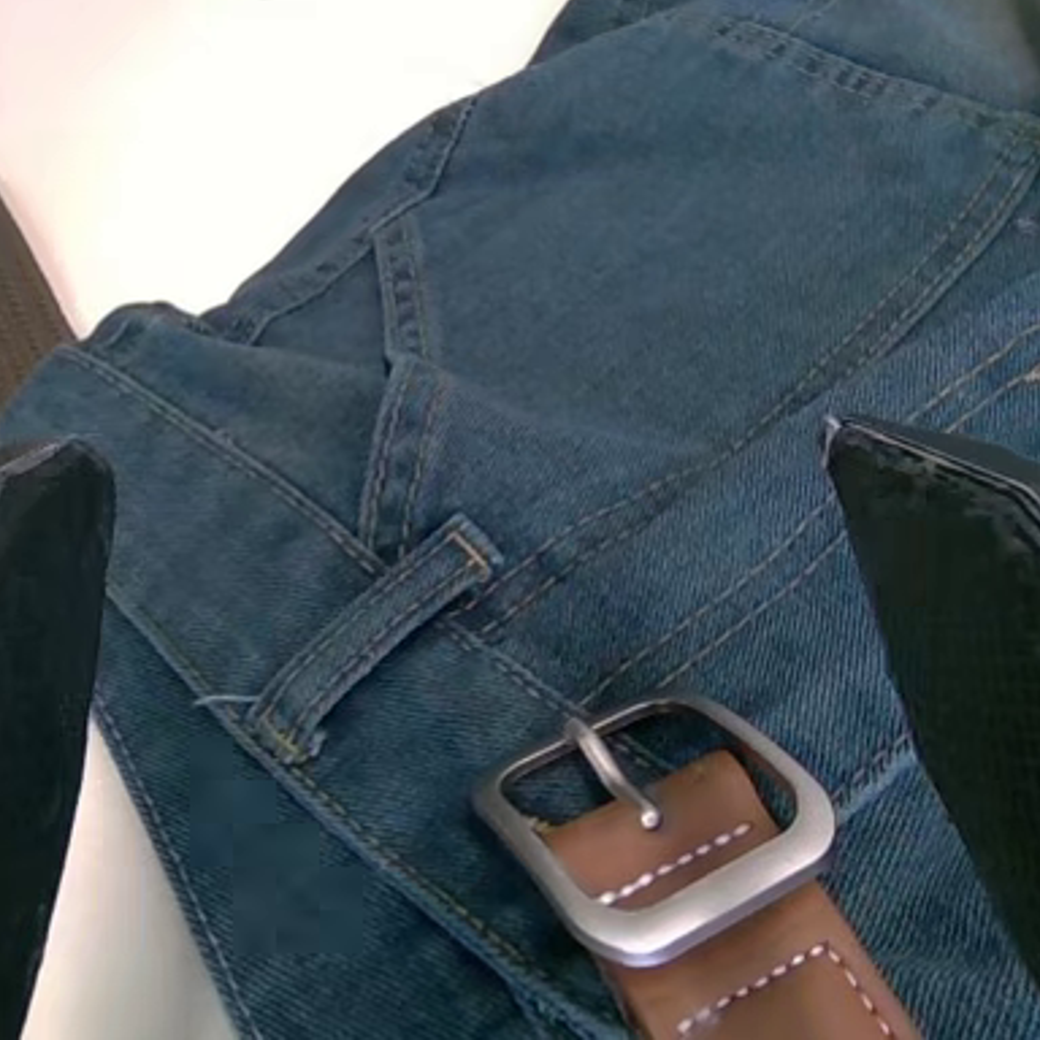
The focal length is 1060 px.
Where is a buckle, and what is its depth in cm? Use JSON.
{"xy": [637, 938], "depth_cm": 12.7}
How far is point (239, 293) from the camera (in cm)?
28.7
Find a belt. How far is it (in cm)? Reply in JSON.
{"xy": [705, 916], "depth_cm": 12.7}
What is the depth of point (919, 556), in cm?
8.5
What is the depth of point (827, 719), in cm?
15.8
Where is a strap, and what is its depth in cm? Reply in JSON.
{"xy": [6, 320], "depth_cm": 30.2}
